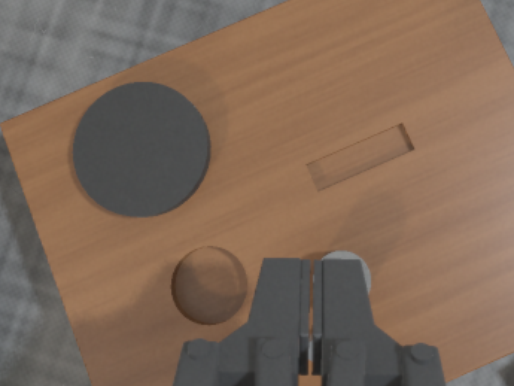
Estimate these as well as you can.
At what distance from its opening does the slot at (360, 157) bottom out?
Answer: Around 0.003 m
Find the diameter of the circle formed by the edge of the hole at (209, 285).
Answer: Around 0.026 m
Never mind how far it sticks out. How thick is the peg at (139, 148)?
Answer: Around 0.046 m
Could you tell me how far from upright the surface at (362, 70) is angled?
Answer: Around 90°
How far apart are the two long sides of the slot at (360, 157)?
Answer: Around 0.010 m
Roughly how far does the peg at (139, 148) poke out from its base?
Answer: Around 0.007 m
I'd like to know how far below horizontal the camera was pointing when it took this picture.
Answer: Around 82°
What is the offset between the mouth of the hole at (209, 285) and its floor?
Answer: Around 0.006 m
